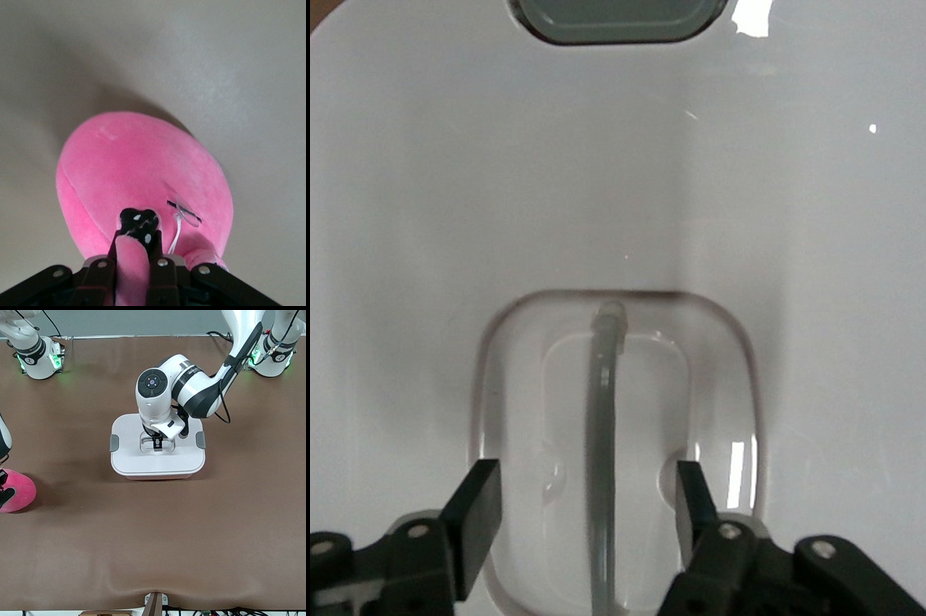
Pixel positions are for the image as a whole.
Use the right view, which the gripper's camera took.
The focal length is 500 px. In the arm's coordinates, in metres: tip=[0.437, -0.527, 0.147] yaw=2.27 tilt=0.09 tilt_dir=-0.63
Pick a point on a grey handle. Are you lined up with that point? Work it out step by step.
Grey handle: at (604, 425)
Where the gripper would land: (588, 496)
Error right in the image ≈ 0.006 m
Error up in the image ≈ 0.025 m
Image right, in the arm's axes = (cos(yaw), sin(yaw)) = (cos(2.27), sin(2.27)) = (-0.644, 0.765)
Image up, in the arm's axes = (-sin(yaw), cos(yaw)) = (-0.765, -0.644)
Move = error right × image right + error up × image up = 0.006 × (-0.644, 0.765) + 0.025 × (-0.765, -0.644) = (-0.023, -0.012) m
New position = tip + move = (0.437, -0.527) + (-0.023, -0.012) = (0.414, -0.539) m
Distance to move = √((-0.023)² + (-0.012)²) = 0.026 m
Lined up (within 0.02 m)? 0.026 ≥ 0.02, so no
